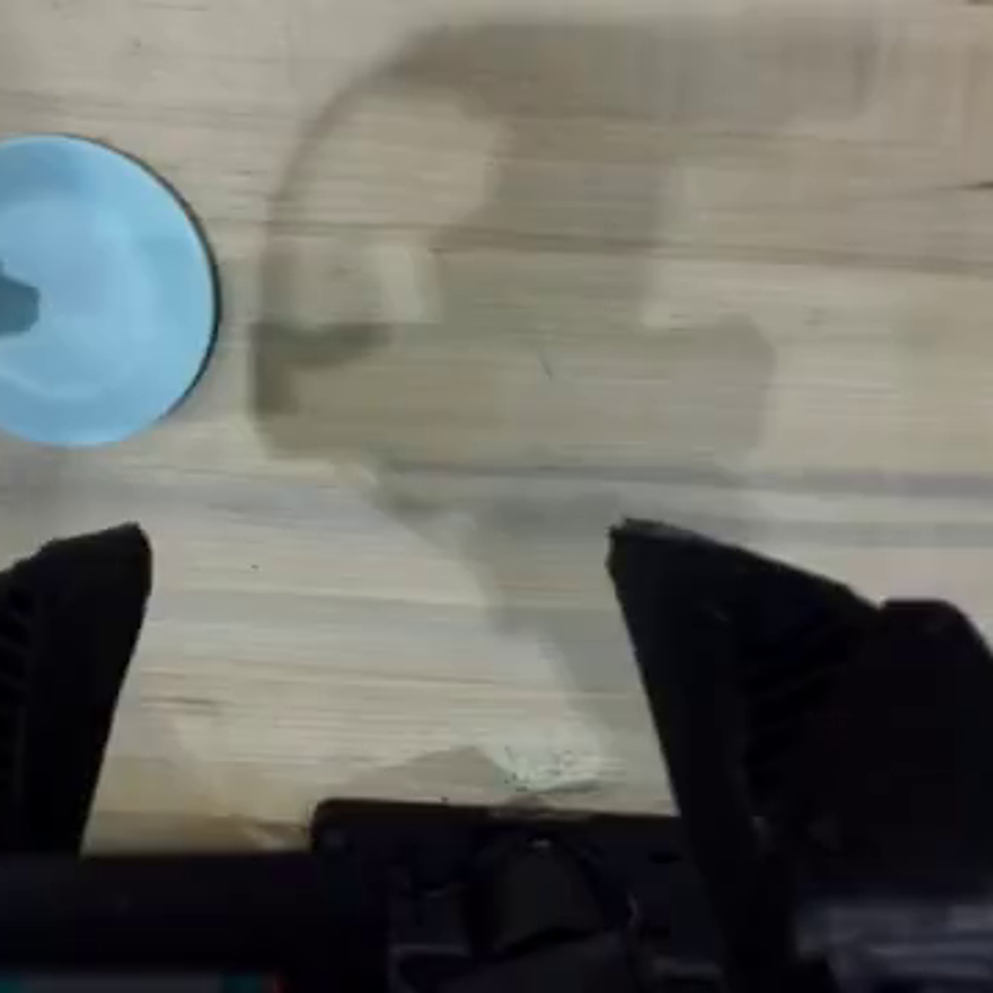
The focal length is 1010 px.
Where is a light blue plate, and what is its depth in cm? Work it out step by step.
Location: (59, 249)
Edge pixels: (14, 140), (118, 436)
Span in the image = √((118 − 14)² + (436 − 140)²) = 314 px
Actual span ≈ 11.3 cm
Distance from the camera = focal length × actual span ÷ span in the image = 1010 × 11.3 ÷ 314 = 36.3 cm
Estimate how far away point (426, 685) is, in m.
0.430
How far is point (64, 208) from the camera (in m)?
0.368
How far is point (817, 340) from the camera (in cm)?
38.2
